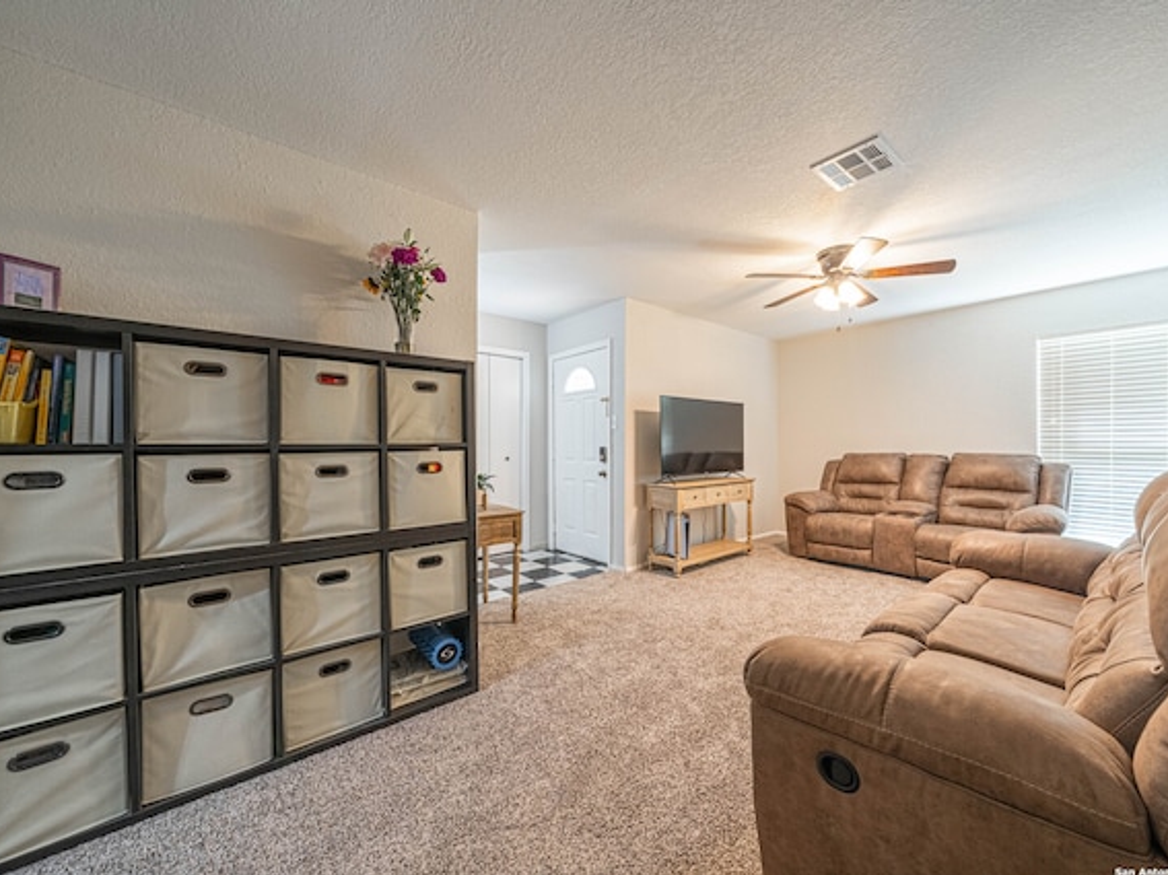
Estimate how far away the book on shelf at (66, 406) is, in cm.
141.2
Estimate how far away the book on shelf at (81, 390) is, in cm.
141.0
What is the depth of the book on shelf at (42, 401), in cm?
137.8
